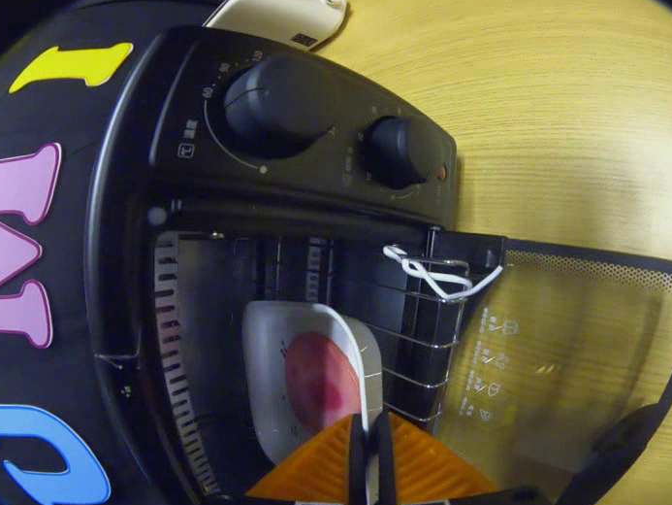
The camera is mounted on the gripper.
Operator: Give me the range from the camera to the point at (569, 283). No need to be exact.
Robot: 0.14 m
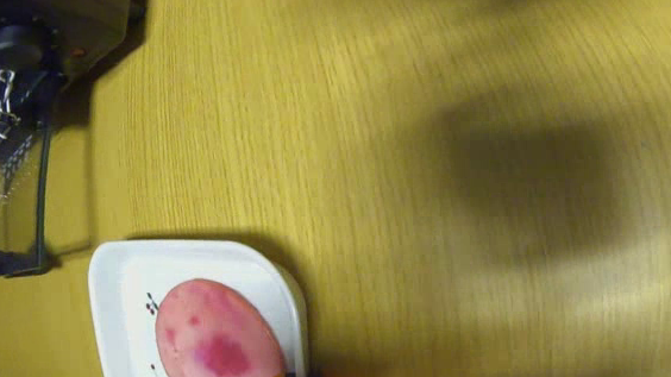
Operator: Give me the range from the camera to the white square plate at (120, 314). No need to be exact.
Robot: 0.20 m
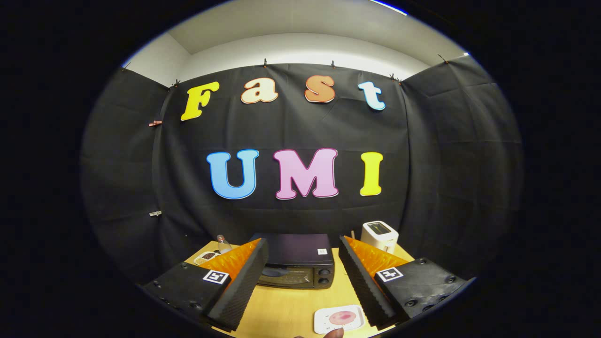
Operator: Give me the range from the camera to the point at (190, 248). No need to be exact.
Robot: 0.72 m
